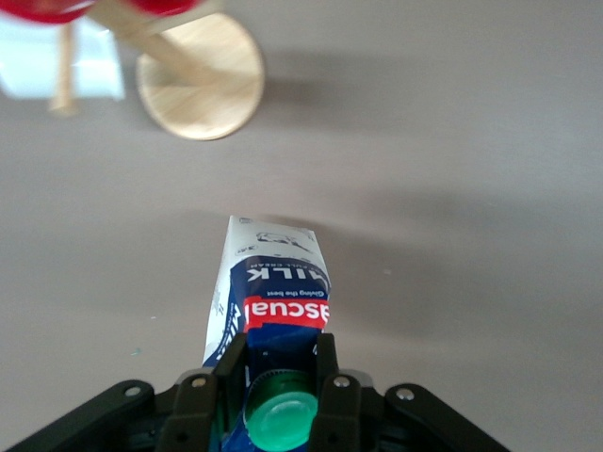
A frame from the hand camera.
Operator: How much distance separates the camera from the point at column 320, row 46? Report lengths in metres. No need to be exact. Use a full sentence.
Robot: Measured from the camera, the point at column 320, row 46 is 0.36 meters away.
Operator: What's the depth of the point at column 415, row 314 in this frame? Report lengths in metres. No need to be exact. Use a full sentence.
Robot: The point at column 415, row 314 has a depth from the camera of 0.41 meters.
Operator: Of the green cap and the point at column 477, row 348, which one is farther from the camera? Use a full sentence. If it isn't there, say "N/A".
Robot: Of the point at column 477, row 348 and the green cap, the one sitting further away is the point at column 477, row 348.
